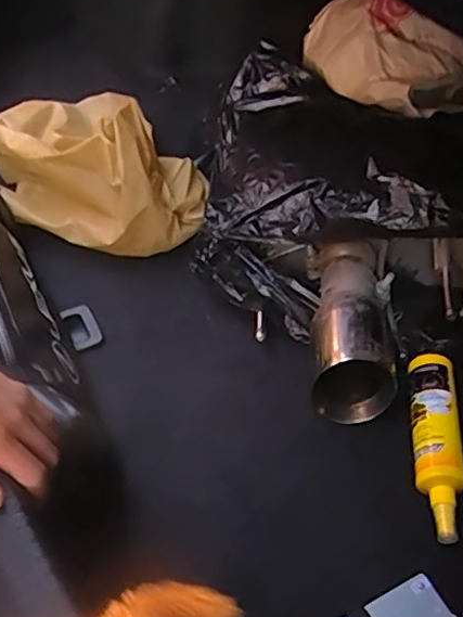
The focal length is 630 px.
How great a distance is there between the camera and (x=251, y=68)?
41.38 inches

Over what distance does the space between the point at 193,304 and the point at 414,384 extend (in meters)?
0.30

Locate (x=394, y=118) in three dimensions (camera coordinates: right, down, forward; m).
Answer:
(0.230, -0.266, 0.903)

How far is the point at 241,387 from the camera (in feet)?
2.63

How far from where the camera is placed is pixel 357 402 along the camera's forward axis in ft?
2.40

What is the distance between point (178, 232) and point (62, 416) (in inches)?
15.15

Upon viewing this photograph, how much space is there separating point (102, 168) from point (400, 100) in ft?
1.42

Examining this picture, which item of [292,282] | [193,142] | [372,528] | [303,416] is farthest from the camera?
[193,142]

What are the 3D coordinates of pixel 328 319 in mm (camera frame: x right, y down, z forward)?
(118, 14, 760)

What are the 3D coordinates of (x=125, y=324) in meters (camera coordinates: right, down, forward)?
(-0.140, 0.023, 0.840)

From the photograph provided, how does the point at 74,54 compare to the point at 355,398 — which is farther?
the point at 74,54

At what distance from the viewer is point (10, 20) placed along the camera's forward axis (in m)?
1.14

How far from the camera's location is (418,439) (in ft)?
2.29

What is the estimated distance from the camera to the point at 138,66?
3.911 feet

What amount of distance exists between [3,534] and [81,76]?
0.93 m

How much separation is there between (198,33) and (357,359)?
2.339 feet

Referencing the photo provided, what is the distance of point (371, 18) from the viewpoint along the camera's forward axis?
1034 millimetres

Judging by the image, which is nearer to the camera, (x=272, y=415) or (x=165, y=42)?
(x=272, y=415)

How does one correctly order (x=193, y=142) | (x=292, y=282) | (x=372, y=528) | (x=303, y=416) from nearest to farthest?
1. (x=372, y=528)
2. (x=303, y=416)
3. (x=292, y=282)
4. (x=193, y=142)

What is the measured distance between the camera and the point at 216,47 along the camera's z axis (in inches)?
44.53

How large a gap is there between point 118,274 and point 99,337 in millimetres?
100

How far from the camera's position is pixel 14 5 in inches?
44.91

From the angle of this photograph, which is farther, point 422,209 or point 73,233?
point 73,233
